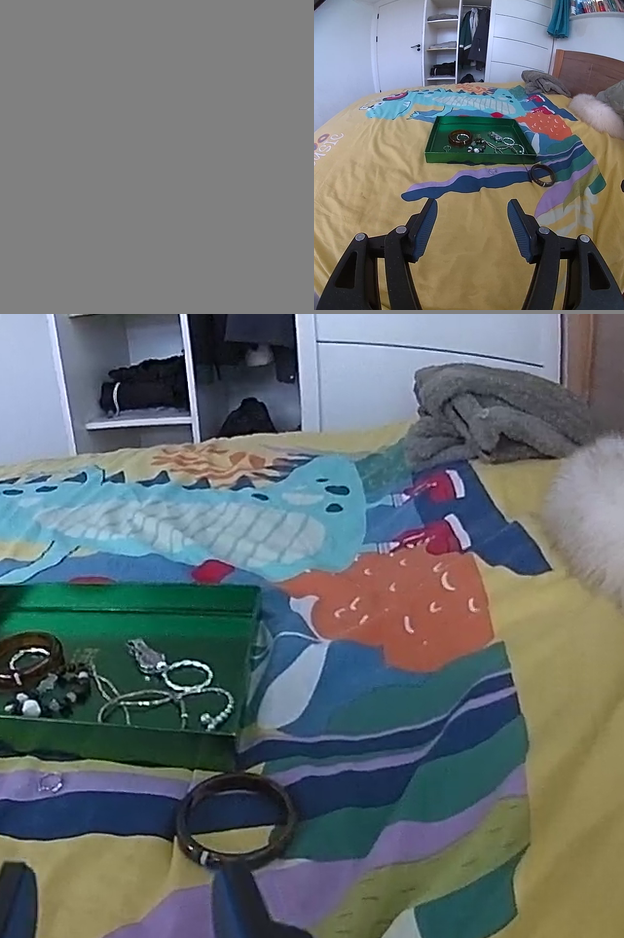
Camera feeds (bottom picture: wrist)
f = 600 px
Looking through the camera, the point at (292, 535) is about 75.9 centimetres away.
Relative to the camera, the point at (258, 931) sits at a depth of 8.9 centimetres.
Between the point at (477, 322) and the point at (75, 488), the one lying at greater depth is the point at (477, 322).
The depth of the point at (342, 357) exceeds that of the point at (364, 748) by 112.5 centimetres.
